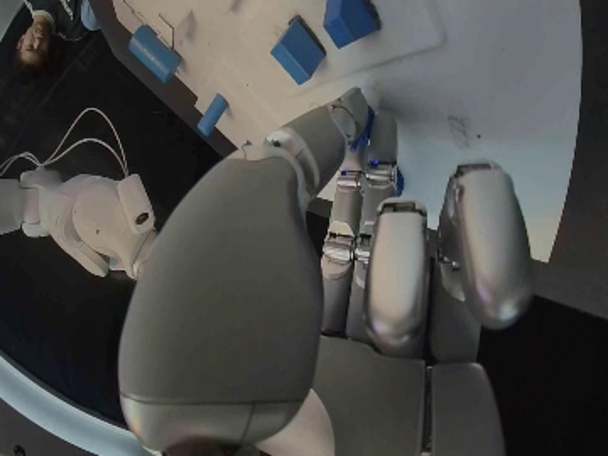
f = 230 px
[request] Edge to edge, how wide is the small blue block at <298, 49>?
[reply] 20mm
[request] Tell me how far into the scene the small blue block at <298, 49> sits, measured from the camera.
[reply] 100mm
